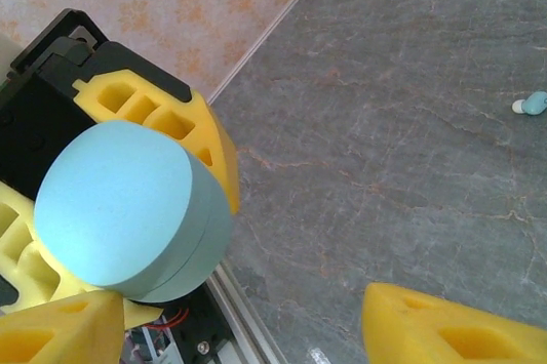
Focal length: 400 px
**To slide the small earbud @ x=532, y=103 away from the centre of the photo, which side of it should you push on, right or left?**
left

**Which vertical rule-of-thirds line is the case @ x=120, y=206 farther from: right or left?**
right

